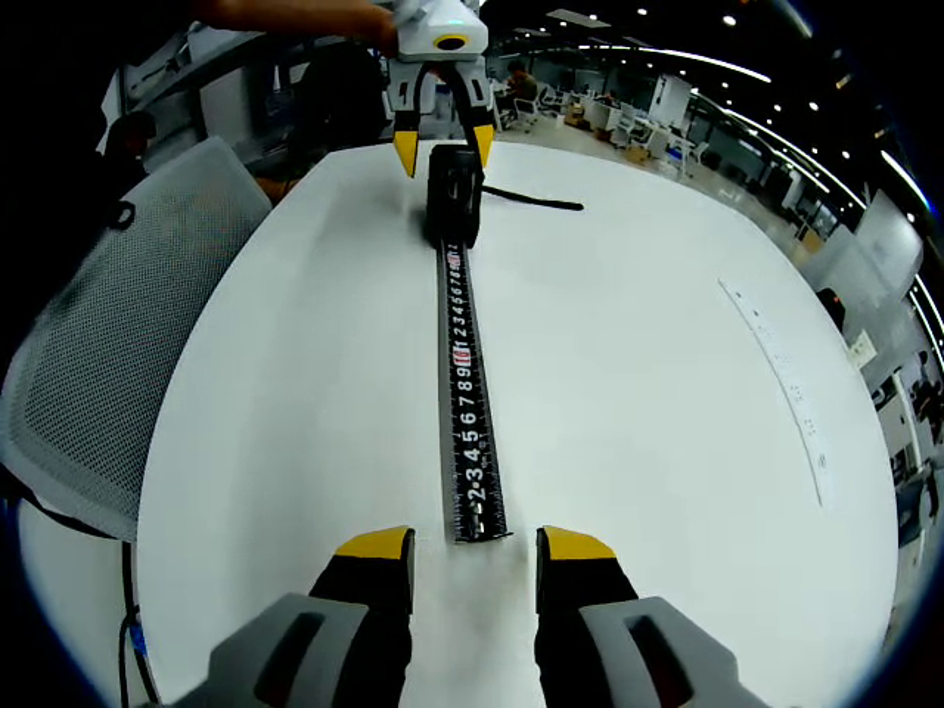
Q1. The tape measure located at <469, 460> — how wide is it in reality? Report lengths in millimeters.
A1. 25 millimeters

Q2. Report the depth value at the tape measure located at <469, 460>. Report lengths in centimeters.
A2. 14.9 centimeters

